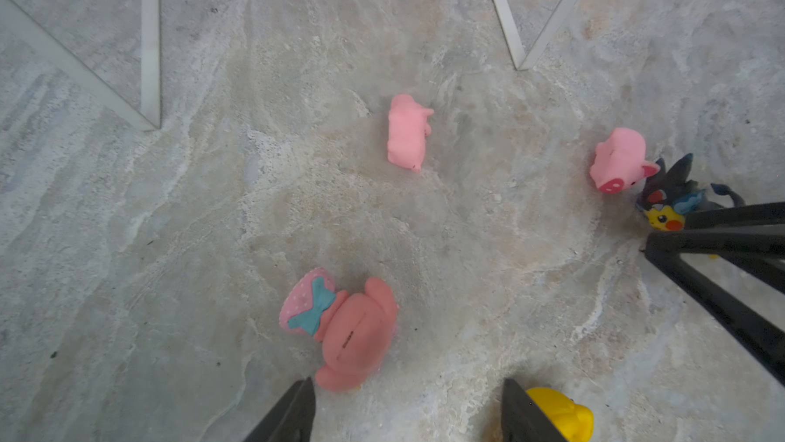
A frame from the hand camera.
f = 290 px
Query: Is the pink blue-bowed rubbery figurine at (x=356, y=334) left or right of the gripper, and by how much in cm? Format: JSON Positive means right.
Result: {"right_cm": -2.5}
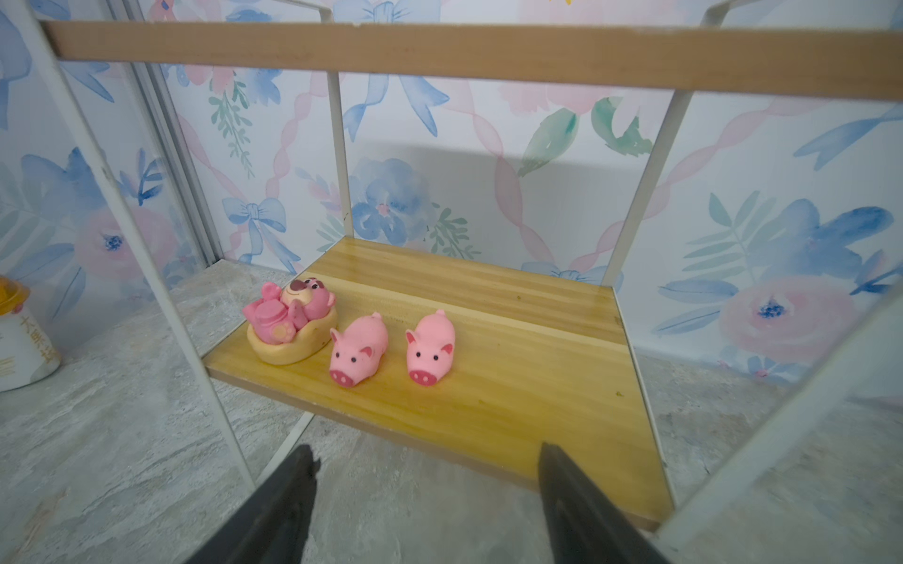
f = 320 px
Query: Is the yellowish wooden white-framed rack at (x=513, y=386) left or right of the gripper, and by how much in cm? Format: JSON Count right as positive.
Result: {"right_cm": 5.3}
